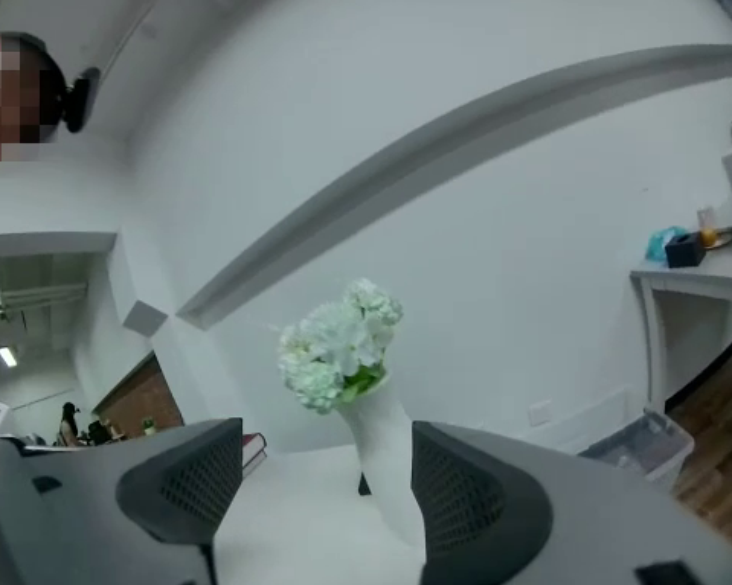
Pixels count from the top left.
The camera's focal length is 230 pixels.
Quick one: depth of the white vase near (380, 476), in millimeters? Around 208 millimeters.
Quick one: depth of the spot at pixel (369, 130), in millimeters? Around 701 millimeters.
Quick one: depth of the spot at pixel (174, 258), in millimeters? Around 1012 millimeters.
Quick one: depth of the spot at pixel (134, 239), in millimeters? Around 969 millimeters.
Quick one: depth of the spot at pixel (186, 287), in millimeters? Around 1006 millimeters.
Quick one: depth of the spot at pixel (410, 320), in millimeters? Around 867 millimeters.
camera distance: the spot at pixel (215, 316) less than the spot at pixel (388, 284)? No.
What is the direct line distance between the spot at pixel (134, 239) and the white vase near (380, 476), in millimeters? 1686 millimeters
